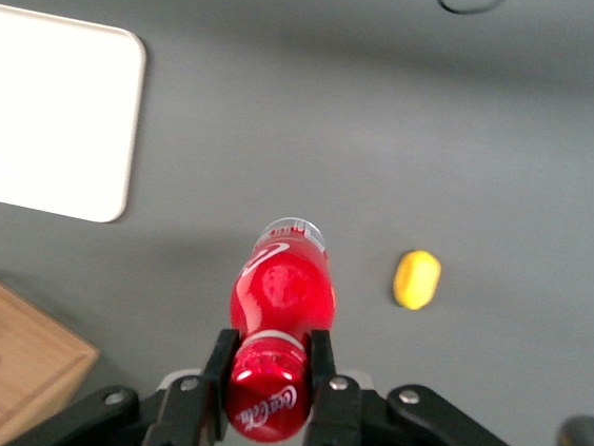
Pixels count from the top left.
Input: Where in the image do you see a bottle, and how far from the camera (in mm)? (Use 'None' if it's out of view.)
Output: (281, 288), 165 mm
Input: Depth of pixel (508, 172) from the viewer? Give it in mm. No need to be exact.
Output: 559 mm
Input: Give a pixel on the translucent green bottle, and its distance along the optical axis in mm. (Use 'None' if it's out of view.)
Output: None
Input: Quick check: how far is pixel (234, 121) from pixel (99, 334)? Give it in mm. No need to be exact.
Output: 375 mm
